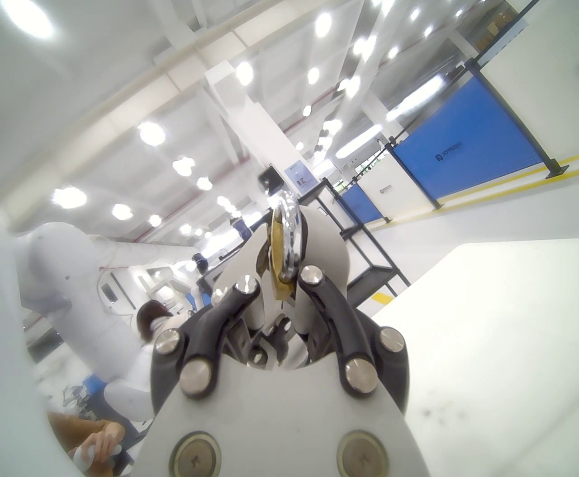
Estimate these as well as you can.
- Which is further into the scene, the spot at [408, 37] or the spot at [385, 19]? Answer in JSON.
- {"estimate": "spot at [408, 37]"}
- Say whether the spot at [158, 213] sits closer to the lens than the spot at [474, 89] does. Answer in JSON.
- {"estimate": false}
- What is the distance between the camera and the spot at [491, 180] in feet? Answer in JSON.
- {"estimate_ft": 6.7}
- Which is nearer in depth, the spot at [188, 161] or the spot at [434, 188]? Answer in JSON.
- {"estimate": "spot at [434, 188]"}
